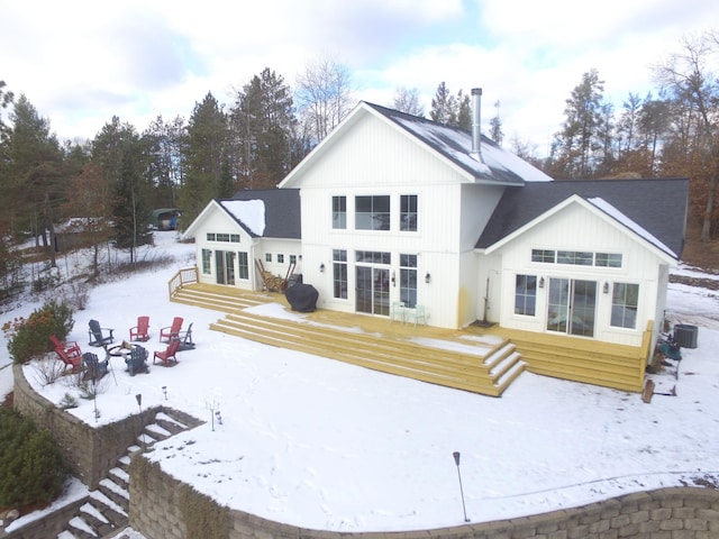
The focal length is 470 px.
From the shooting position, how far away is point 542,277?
1336 cm

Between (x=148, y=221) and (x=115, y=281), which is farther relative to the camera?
(x=148, y=221)

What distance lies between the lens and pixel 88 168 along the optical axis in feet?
91.4

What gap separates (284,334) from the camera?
15.0m

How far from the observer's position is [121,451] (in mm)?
10289

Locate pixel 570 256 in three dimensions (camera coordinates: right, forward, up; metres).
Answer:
(5.81, 12.96, 0.36)

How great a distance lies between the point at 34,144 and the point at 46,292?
1010 centimetres

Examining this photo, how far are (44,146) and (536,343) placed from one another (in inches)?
1307

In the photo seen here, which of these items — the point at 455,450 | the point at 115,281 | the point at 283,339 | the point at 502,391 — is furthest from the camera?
the point at 115,281

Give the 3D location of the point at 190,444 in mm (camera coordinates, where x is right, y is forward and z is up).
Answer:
(-3256, 9047, -3364)

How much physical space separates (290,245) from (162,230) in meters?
31.6

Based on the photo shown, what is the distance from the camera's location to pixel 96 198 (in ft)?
92.7

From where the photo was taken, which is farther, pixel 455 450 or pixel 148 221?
pixel 148 221

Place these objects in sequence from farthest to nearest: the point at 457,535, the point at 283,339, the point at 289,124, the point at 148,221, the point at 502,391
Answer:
1. the point at 289,124
2. the point at 148,221
3. the point at 283,339
4. the point at 502,391
5. the point at 457,535

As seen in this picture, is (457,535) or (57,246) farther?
(57,246)

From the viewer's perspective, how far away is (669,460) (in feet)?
27.2

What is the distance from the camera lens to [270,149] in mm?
38094

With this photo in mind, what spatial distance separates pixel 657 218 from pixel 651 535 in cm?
885

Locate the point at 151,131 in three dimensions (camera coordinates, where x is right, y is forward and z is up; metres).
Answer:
(-23.93, 53.94, 15.80)

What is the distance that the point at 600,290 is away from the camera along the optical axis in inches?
494

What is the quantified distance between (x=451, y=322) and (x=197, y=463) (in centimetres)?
842

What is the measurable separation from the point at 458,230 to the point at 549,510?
27.1 feet

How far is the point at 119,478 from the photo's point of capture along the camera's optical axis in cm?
996
